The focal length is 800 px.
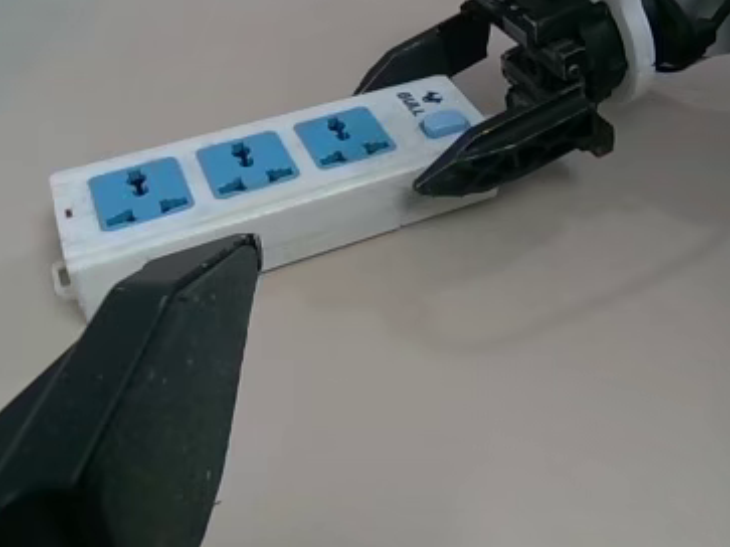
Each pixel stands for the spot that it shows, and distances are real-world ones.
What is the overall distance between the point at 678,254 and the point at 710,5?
0.110 metres

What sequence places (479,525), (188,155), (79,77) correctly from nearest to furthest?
(479,525)
(188,155)
(79,77)

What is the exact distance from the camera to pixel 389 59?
0.362 meters

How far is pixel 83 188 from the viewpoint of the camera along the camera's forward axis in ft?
1.044

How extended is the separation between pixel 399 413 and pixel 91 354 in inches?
8.37

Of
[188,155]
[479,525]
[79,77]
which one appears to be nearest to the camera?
[479,525]

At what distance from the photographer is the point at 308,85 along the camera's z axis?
0.414 metres

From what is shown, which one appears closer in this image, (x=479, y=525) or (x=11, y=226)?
(x=479, y=525)

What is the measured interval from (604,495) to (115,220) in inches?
7.78

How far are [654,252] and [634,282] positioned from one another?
0.021 metres

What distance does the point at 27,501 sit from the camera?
62 mm

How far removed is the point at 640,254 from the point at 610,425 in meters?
0.087

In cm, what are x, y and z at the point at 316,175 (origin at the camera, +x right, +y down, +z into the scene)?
(-1.8, -3.8, 31.4)

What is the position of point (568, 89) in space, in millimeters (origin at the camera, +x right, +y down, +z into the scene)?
(82, -74, 313)

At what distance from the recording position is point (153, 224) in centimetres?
30.1

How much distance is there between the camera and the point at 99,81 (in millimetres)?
419

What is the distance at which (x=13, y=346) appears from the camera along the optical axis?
301mm

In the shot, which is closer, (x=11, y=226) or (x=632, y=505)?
(x=632, y=505)

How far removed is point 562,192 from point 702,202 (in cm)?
6.4

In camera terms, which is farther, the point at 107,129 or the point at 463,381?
the point at 107,129

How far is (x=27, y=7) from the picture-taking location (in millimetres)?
478

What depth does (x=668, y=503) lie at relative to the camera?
251mm

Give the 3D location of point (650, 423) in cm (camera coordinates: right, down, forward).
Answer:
(9.8, 5.2, 27.1)
